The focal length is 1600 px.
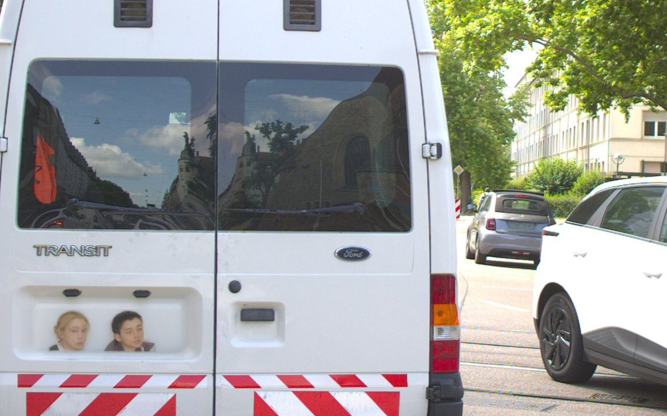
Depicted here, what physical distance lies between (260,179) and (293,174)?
7.2 inches

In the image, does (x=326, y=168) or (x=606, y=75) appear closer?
(x=326, y=168)

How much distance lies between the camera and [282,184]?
8.37 metres

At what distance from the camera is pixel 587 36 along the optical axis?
57963 mm

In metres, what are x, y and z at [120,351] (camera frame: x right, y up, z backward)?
(-0.78, -0.52, -5.86)

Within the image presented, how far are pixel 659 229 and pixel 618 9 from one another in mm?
46398

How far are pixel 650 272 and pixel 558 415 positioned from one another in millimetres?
1101

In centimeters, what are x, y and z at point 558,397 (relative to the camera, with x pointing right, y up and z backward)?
(153, -128, -1087)

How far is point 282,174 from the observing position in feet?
27.7

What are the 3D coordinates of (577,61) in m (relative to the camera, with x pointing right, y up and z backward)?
(9.95, 5.93, -65.19)

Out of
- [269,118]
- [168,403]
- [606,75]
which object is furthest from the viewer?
[606,75]

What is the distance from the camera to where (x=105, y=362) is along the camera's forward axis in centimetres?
591

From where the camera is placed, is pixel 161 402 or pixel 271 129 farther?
pixel 271 129

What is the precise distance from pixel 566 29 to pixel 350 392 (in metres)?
44.6

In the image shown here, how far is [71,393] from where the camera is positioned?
19.1 ft

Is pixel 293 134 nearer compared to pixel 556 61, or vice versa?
pixel 293 134

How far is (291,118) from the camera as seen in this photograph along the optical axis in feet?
27.8

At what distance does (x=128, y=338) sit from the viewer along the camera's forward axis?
5.90m

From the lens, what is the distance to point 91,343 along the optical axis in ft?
19.4

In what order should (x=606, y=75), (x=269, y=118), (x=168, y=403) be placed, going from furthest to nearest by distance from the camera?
1. (x=606, y=75)
2. (x=269, y=118)
3. (x=168, y=403)

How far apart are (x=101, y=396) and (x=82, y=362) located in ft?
0.50

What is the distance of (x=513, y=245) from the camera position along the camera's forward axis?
31.3m

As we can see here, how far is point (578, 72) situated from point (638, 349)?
2190 inches
